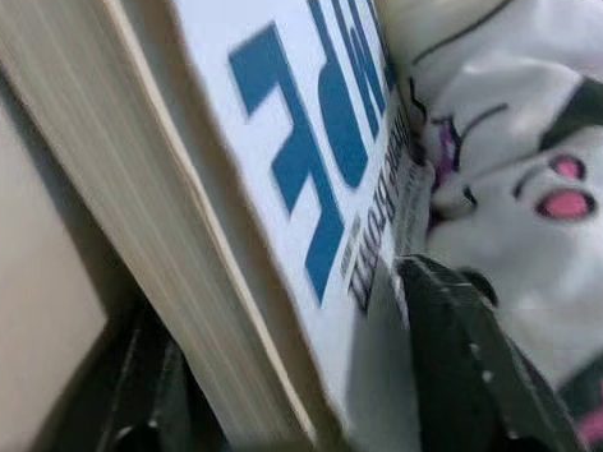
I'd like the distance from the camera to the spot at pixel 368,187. 4.5 inches
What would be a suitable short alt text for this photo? A close-up of a thick book with blue lettering on its white cover, beside white fabric with a cartoon-like print.
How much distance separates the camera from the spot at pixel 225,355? 3.0 inches
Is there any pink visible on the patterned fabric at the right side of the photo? Yes, there is pink.
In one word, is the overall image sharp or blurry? Blurry
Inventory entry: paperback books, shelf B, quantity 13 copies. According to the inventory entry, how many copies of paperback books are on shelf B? 13 copies
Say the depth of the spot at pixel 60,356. 2.8 inches
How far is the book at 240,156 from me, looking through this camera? 2.6 inches
